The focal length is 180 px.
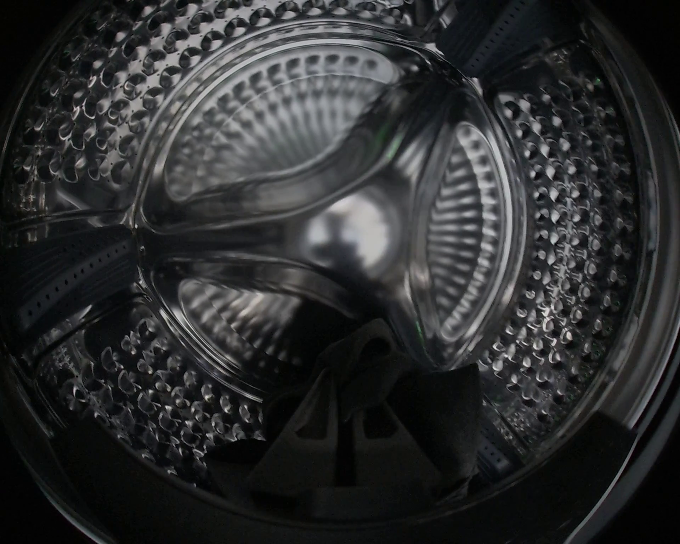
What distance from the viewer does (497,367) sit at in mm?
189

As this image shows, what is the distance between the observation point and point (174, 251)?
0.518ft

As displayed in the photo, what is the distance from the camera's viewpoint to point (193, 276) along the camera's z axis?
163 mm

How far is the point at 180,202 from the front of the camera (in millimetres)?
149
